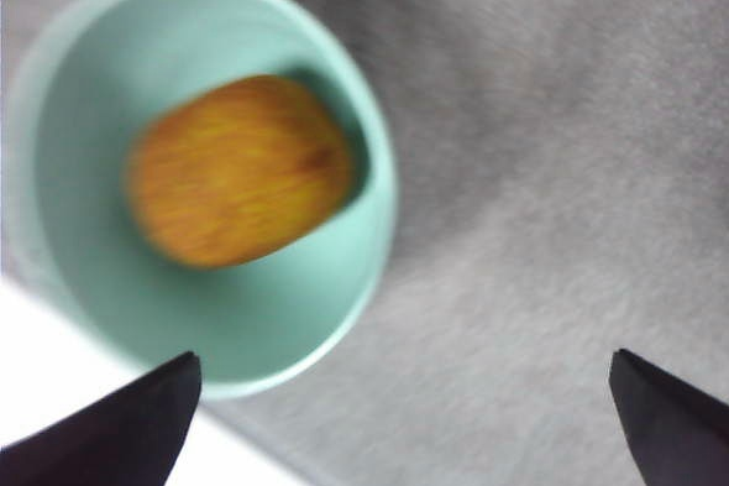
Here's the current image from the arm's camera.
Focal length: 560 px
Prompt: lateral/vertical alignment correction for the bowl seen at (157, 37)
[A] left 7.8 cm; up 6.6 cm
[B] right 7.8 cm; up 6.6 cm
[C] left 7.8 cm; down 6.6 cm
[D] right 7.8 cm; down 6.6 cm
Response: A

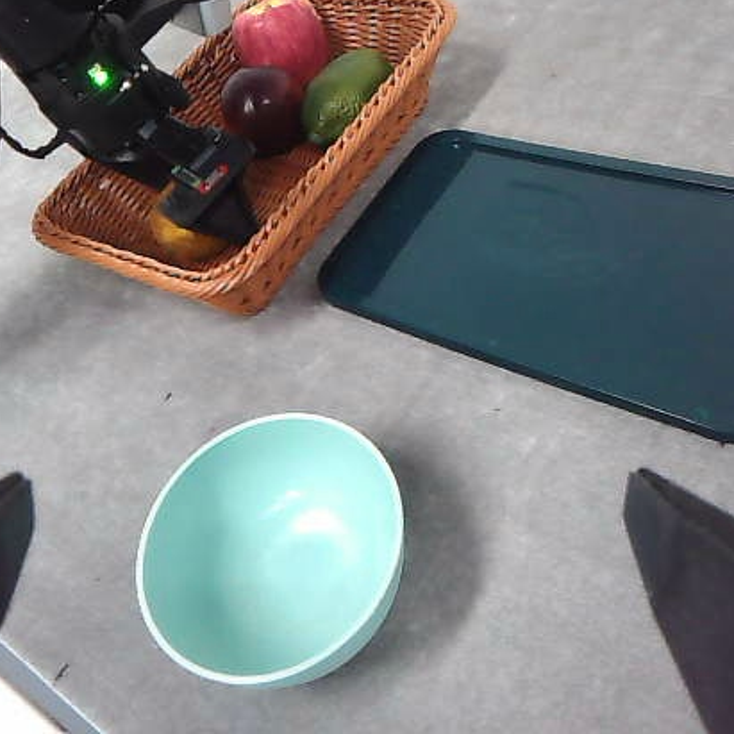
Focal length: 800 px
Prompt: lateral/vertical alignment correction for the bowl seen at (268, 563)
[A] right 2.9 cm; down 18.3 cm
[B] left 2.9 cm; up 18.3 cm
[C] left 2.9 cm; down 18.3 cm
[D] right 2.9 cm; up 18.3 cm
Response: C

